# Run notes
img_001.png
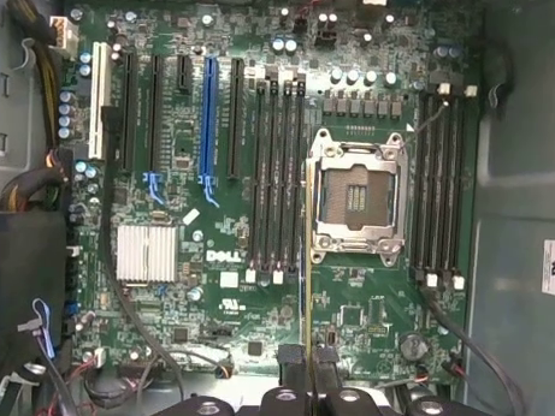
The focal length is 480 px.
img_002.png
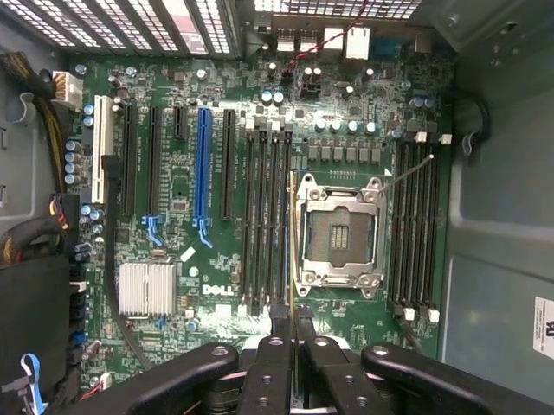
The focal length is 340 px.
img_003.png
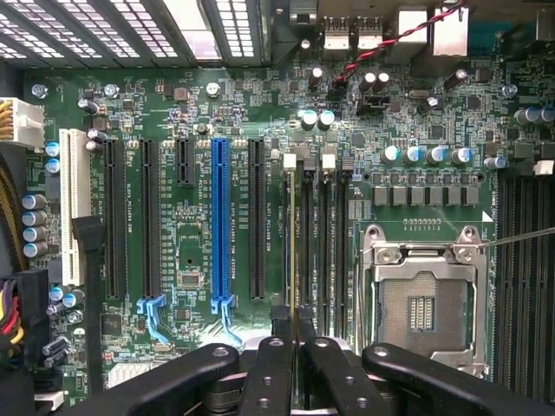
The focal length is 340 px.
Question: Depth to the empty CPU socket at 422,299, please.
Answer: About 19.7cm.

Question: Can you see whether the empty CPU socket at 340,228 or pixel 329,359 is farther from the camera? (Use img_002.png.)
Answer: The empty CPU socket at 340,228.

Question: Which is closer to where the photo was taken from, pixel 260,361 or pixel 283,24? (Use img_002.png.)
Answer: Pixel 260,361.

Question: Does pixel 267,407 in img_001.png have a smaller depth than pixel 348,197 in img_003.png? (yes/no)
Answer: Yes.

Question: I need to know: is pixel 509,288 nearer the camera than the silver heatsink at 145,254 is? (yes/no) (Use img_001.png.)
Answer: Yes.

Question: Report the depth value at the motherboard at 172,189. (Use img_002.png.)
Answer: About 28.5cm.

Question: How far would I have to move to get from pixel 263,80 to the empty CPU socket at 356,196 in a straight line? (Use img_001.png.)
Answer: About 11.3cm.

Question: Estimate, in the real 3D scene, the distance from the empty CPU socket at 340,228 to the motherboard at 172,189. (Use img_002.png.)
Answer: About 14.4cm.

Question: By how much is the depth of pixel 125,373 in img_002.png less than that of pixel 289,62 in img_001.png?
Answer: 7.2cm.

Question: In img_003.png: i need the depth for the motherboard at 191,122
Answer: About 19.6cm.

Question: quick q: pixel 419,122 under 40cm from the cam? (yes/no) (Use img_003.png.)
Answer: Yes.

